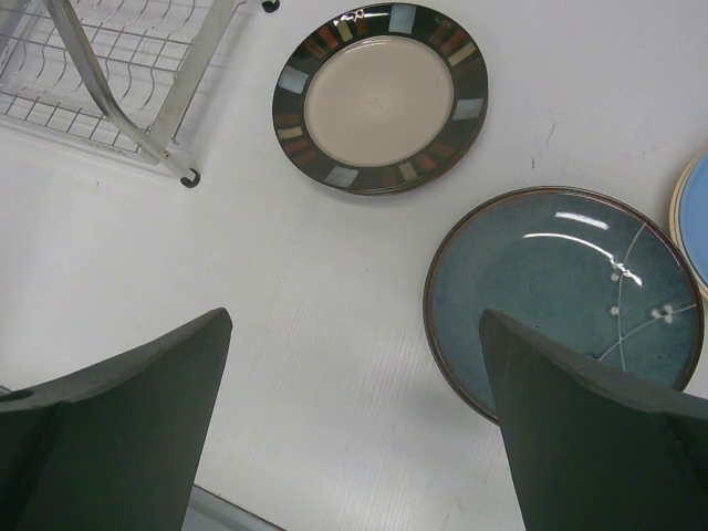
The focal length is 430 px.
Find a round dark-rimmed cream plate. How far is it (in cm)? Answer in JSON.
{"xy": [379, 100], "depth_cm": 45.9}
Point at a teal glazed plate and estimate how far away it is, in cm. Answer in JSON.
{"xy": [569, 260], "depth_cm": 38.8}
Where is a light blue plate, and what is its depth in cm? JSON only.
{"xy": [691, 187], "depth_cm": 36.8}
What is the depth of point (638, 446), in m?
0.066
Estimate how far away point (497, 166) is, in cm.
44.2
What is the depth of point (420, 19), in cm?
45.3
